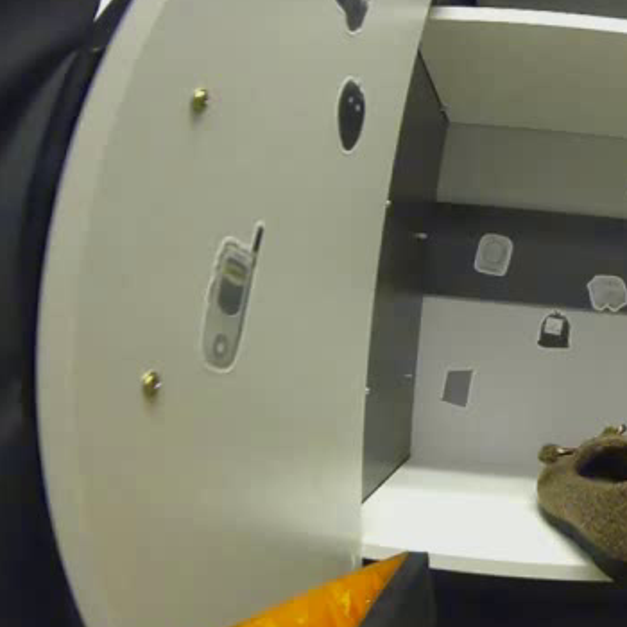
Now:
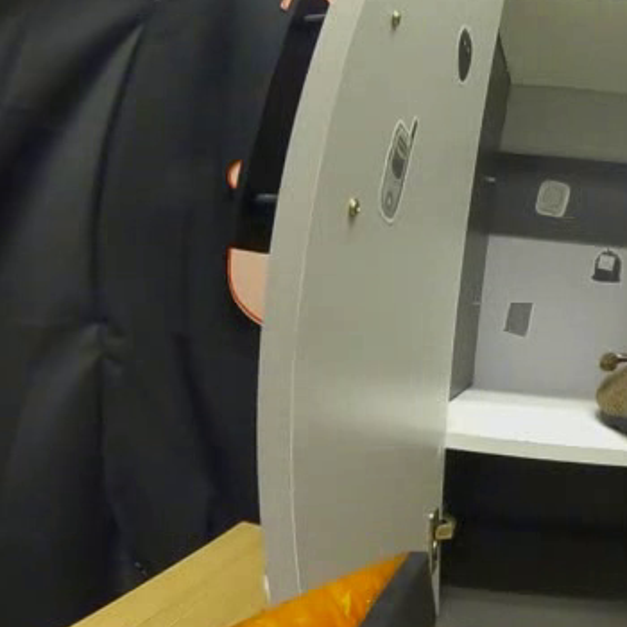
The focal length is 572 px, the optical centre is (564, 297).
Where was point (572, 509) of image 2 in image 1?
[519, 588]
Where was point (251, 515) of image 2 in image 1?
hidden
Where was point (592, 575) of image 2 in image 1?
out of view
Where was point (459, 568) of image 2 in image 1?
out of view
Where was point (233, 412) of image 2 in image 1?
hidden
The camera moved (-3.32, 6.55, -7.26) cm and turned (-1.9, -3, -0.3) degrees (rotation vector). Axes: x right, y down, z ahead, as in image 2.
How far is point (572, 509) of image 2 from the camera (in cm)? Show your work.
Same point in image 1: (519, 588)
Lens distortion: too large to triangulate
Depth ≈ 69.4 cm
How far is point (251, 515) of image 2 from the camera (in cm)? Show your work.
Same point in image 1: hidden, so can't triangulate
Depth ≈ 86.0 cm
